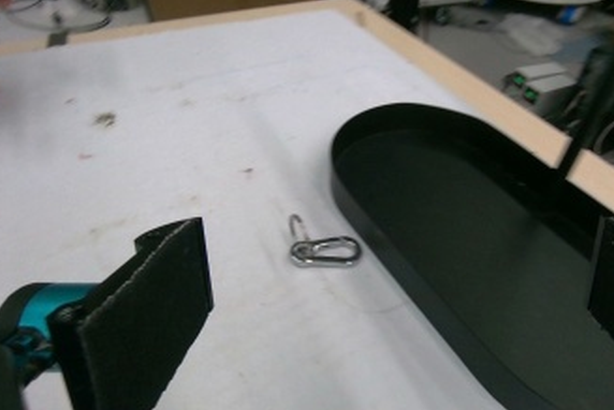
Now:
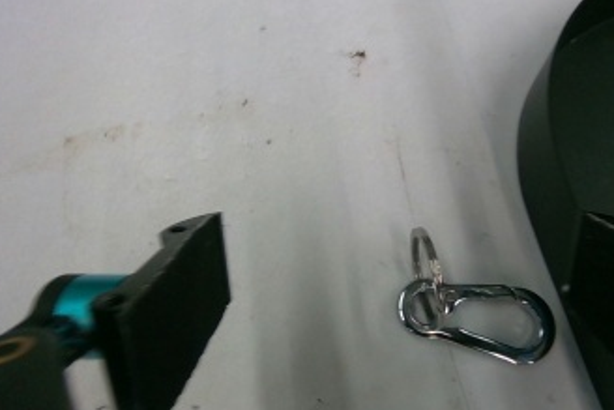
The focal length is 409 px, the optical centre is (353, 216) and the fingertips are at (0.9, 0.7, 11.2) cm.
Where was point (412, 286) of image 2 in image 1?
[294, 245]
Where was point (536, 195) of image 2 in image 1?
[343, 206]
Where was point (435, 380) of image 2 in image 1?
[315, 281]
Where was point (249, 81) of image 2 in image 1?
[194, 188]
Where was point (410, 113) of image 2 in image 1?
[279, 188]
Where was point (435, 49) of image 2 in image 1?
[284, 163]
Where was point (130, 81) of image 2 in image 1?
[125, 198]
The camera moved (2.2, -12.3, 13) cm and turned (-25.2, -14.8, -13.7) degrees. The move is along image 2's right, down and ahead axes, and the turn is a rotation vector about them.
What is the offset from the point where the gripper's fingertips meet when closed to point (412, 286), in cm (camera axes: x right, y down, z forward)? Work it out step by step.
Same point in image 1: (294, 245)
Lens distortion: small
Without the rotation = (294, 245) rotated by (25.2, 14.8, 13.7) degrees = (418, 56)
Disparity in y = 56 - 286 = -230 px
Pixels from centre = 56 - 216 = -160 px
Depth = (focal length × move down - pixels from centre × move ahead) / disparity = (409 × (-12.3) - (-160) × 13) / (-230) = (-5030.7 - (-2080)) / (-230) = -2950.7 / (-230) = 12.8 cm
Right of the camera = (x - centre x) × depth / focal length = (412 - 353) × 12.8 / 409 = 1.8 cm
Down from the camera = (y - centre y) × depth / focal length = (286 - 216) × 12.8 / 409 = 2.2 cm
From the fingertips = (right, down, depth) - fingertips = (1.8, 2.2, 12.8) - (0.9, 0.7, 11.2) = (0.9, 1.5, 1.6) cm
Between the fingers? no
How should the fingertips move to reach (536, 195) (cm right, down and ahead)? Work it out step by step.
Same point in image 1: (343, 206)
Lens distortion: small
Without the rotation = (343, 206) rotated by (25.2, 14.8, 13.7) degrees = (484, 20)
Disparity in y = 20 - 195 = -175 px
Pixels from centre = 20 - 216 = -196 px
Depth = (focal length × move down - pixels from centre × move ahead) / disparity = (409 × (-12.3) - (-196) × 13) / (-175) = (-5030.7 - (-2548)) / (-175) = -2482.7 / (-175) = 14.2 cm
Right of the camera = (x - centre x) × depth / focal length = (536 - 353) × 14.2 / 409 = 6.4 cm
Down from the camera = (y - centre y) × depth / focal length = (195 - 216) × 14.2 / 409 = -0.7 cm
From the fingertips = (right, down, depth) - fingertips = (6.4, -0.7, 14.2) - (0.9, 0.7, 11.2) = (5.5, -1.4, 3.0) cm
Between the fingers? no
